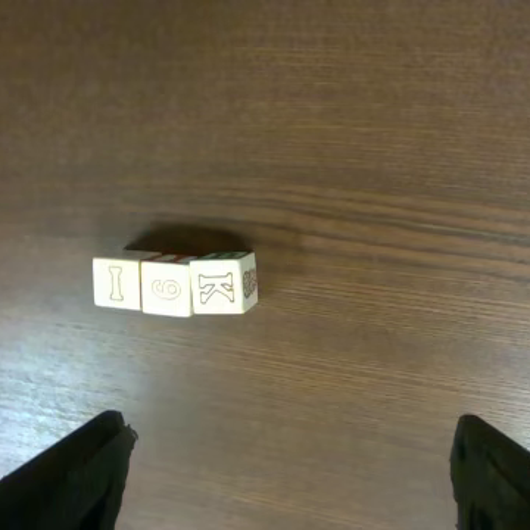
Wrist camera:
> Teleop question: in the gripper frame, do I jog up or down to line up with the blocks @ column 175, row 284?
It's down.
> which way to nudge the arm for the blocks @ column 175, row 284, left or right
My answer: left.
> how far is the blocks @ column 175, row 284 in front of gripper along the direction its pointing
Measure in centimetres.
Around 16.6 cm to go.
